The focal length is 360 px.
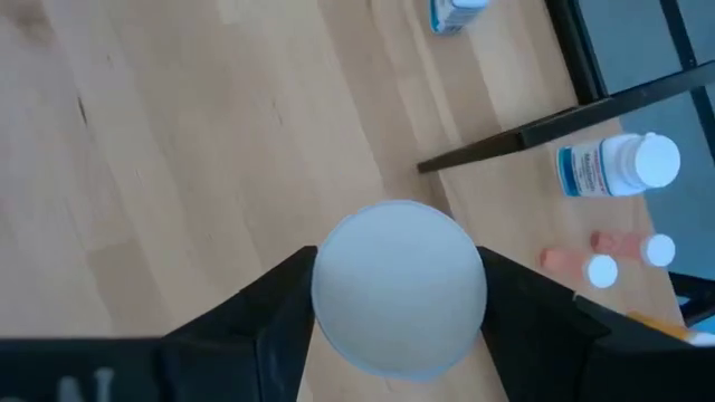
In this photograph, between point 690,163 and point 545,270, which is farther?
point 690,163

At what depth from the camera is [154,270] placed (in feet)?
1.094

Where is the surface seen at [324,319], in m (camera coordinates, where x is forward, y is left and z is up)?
(0.089, 0.008, -0.030)

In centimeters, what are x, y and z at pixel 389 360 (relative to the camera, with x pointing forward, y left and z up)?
(8.6, -0.8, -3.9)

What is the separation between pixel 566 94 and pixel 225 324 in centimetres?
44.3

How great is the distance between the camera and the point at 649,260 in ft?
0.957

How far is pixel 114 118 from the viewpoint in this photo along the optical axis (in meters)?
0.328

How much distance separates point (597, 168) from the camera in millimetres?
296

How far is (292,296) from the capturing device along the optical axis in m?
0.076

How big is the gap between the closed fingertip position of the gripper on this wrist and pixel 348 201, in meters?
0.253

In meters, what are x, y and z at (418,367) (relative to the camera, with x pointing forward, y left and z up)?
(0.086, -0.015, -0.040)

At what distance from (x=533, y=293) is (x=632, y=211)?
0.375 meters

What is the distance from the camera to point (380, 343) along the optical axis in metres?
0.087

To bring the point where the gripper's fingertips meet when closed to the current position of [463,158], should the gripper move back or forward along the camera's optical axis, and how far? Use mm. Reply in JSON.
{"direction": "forward", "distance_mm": 155}

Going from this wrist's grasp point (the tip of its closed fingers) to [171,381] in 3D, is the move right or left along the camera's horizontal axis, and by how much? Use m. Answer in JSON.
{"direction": "left", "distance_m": 0.030}

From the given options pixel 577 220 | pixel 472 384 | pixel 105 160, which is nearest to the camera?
pixel 105 160

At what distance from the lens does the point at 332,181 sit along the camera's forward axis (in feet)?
1.176

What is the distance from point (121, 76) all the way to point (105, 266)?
0.574 ft

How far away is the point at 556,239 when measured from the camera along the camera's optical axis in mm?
347

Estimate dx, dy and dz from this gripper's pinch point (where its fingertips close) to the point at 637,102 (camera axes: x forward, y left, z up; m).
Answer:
(0.096, -0.151, 0.074)

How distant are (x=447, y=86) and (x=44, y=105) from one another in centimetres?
38.1

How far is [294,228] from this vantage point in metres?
0.353

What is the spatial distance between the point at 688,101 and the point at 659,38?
270 mm

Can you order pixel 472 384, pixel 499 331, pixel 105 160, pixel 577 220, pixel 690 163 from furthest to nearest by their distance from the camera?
pixel 690 163
pixel 472 384
pixel 577 220
pixel 105 160
pixel 499 331

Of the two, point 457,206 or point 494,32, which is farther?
point 494,32

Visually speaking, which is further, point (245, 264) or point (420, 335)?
point (245, 264)

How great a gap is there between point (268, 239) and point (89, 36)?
24.6 centimetres
